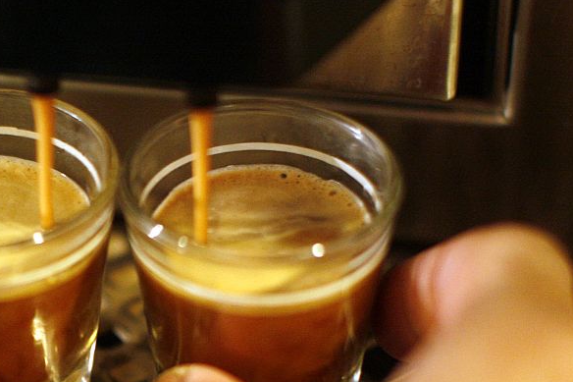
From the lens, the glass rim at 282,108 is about 366mm away.
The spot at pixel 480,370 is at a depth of 286mm.
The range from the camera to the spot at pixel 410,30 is 350mm.
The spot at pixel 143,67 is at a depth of 285mm.
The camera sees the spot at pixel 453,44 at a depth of 352mm.
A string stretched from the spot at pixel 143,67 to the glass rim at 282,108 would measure 86mm.
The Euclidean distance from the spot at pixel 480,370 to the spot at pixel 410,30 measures 86mm.
